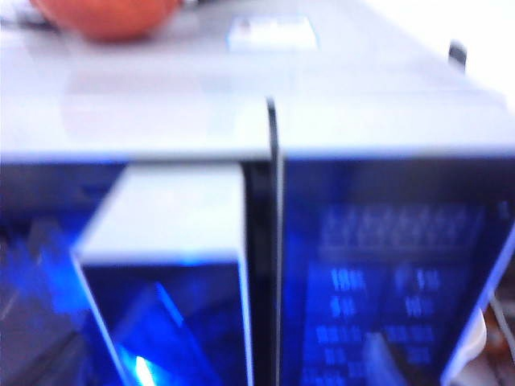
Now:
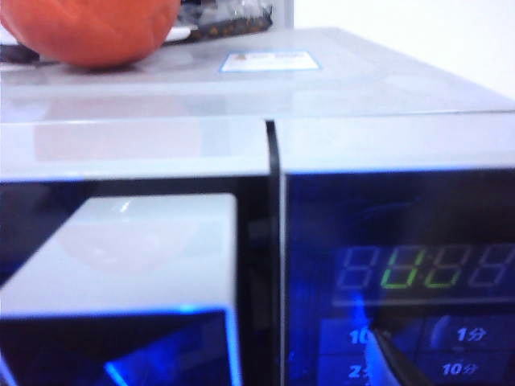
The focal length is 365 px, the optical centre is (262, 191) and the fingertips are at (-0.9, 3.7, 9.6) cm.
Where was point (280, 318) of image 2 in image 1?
[277, 265]
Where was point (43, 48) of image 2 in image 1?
[68, 23]
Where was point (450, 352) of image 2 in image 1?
[409, 288]
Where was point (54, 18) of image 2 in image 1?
out of view
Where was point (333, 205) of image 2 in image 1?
[319, 179]
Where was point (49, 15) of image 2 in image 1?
out of view
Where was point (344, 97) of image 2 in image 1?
[335, 74]
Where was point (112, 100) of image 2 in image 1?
[129, 75]
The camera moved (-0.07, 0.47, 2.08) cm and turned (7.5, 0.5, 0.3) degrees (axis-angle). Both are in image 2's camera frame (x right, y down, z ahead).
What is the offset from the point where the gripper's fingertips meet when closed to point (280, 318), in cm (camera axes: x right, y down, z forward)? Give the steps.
Match in image 1: (277, 265)
Lens distortion: small
With the camera's turn undone = (277, 265) rotated by (-7.5, -0.5, -0.3) degrees = (275, 316)
Shift in x = 275 − 280 = -5 px, too small to triangulate
Depth by eye ≈ 9.5 cm
Right of the camera = (x − centre x) × depth / focal length = (280 − 262) × 9.5 / 365 = 0.5 cm
Down from the camera = (y − centre y) × depth / focal length = (318 − 191) × 9.5 / 365 = 3.3 cm
From the fingertips = (right, down, depth) − fingertips = (0.5, 3.3, 9.5) − (-0.9, 3.7, 9.6) = (1.4, -0.4, -0.1) cm
If I closed now, would that point be between the fingertips? yes
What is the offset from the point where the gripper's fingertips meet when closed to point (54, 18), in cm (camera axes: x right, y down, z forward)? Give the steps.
Match in image 1: out of view, so can't triangulate
Depth by eye ≈ 13.0 cm
Right of the camera = (x − centre x) × depth / focal length = (54 − 262) × 13.0 / 365 = -7.4 cm
Down from the camera = (y − centre y) × depth / focal length = (18 − 191) × 13.0 / 365 = -6.2 cm
From the fingertips = (right, down, depth) − fingertips = (-7.4, -6.2, 13.0) − (-0.9, 3.7, 9.6) = (-6.5, -9.9, 3.4) cm
If I closed now, would that point be between the fingertips? no
